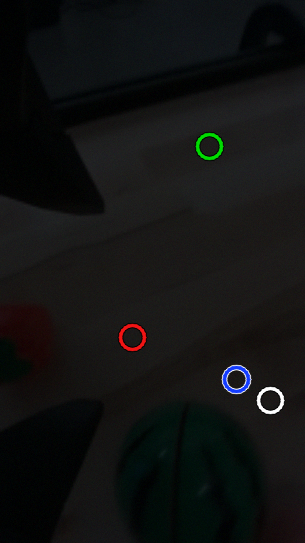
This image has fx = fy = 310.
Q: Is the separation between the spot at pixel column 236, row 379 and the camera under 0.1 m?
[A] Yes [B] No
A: B
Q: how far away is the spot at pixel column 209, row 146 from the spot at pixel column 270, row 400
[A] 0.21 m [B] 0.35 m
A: A
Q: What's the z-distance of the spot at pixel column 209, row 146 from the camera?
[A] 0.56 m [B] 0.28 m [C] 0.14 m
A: B
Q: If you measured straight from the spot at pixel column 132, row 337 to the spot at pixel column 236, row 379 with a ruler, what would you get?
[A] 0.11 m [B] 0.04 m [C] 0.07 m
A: C
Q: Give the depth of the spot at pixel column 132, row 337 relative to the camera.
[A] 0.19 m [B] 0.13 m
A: A
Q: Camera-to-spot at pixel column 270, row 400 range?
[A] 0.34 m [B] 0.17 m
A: B
